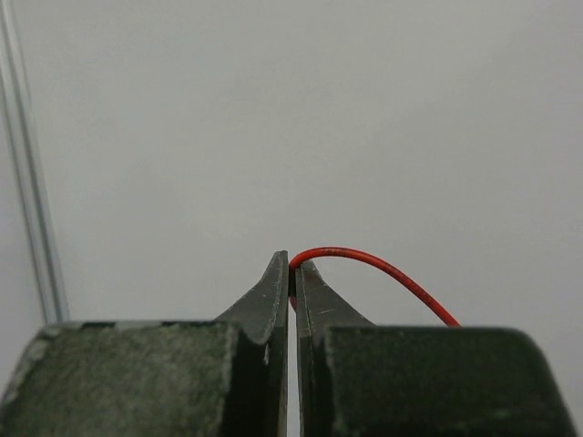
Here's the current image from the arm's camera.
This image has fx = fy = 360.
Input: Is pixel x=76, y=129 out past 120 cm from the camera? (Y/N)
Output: N
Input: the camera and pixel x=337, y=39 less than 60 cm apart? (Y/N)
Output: Y
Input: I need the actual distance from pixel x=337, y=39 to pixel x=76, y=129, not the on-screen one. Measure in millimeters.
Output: Approximately 403 mm
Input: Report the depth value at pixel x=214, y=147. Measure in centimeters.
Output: Approximately 38 cm
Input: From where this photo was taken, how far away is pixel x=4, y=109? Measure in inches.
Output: Approximately 21 in
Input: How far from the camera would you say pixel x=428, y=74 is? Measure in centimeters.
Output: Approximately 28 cm
